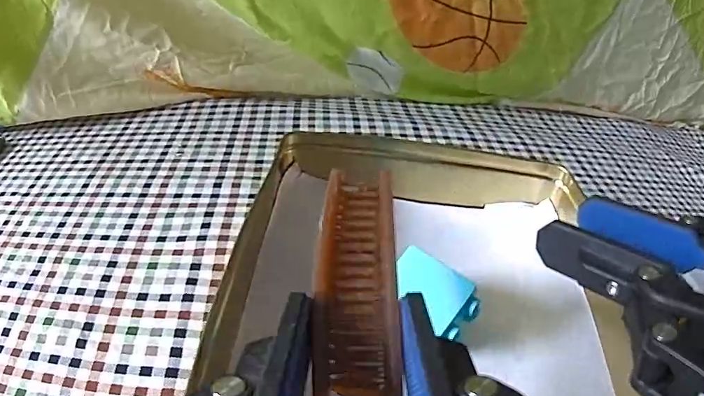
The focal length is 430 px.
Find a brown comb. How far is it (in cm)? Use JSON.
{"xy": [357, 331], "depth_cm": 11.4}
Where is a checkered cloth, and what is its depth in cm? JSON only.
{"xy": [61, 293], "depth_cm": 20.6}
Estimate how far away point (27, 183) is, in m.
0.284
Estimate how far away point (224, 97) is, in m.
0.417
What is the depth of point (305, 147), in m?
0.290
